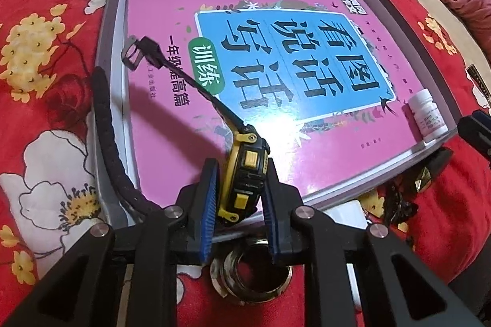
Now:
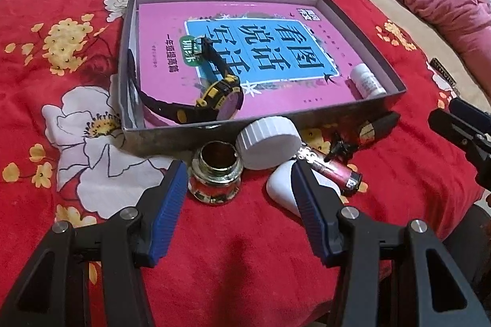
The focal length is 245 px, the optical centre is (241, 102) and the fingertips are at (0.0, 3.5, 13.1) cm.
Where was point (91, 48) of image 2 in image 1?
[61, 62]
